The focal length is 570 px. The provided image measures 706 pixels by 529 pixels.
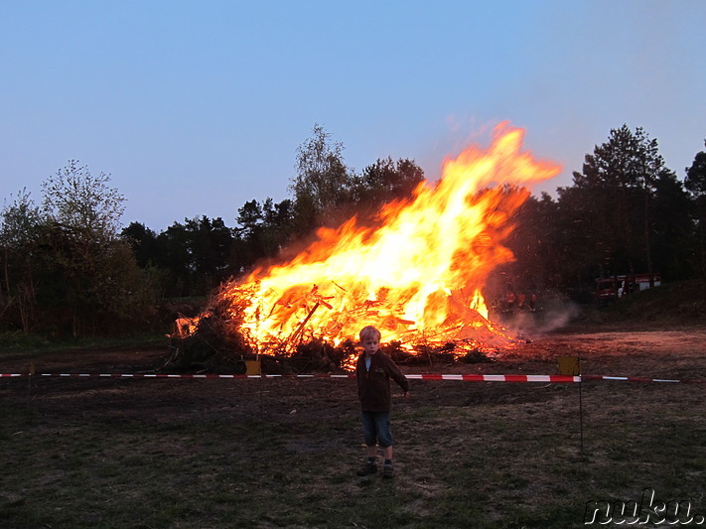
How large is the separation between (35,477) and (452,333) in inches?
545

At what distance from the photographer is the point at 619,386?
36.5 ft

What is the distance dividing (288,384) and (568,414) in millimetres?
7155

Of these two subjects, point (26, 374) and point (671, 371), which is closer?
point (671, 371)

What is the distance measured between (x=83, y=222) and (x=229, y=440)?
26.9m

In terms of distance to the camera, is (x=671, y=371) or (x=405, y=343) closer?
(x=671, y=371)

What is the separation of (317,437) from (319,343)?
8137 mm

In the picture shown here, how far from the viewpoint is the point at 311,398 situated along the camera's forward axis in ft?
38.9

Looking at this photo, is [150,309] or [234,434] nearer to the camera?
[234,434]

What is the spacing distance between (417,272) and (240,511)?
47.4 ft

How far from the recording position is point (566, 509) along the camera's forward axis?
4.93 metres

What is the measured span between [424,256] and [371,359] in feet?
42.7

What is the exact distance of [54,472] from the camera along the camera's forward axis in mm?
6939

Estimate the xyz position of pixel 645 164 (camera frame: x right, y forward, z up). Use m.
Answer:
(31.51, 60.80, 10.79)

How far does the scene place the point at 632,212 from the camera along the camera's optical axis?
5910 centimetres

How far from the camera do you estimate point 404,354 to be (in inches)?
661

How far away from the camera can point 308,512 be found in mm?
5205

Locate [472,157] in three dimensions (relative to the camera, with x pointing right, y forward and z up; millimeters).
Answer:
(4139, 19758, 3724)

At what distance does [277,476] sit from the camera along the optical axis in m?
6.37

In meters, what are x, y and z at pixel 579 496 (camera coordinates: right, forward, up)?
(2.09, 5.23, -2.14)

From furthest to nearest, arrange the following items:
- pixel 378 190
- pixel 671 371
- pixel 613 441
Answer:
pixel 378 190 > pixel 671 371 > pixel 613 441

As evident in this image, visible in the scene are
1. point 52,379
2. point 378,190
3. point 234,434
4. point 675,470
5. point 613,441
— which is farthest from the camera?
point 378,190

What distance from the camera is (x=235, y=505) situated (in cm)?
546
